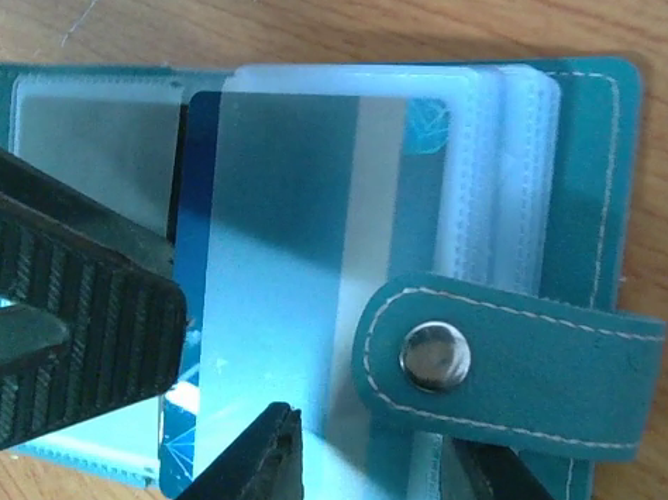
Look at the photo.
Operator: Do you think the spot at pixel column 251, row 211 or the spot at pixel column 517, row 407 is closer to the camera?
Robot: the spot at pixel column 517, row 407
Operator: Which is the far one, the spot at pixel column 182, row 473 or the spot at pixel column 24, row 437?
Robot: the spot at pixel column 182, row 473
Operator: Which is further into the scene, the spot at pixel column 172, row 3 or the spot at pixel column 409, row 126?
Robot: the spot at pixel column 172, row 3
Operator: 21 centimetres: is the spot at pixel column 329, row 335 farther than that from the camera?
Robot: no
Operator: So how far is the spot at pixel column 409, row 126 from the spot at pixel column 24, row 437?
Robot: 7 centimetres
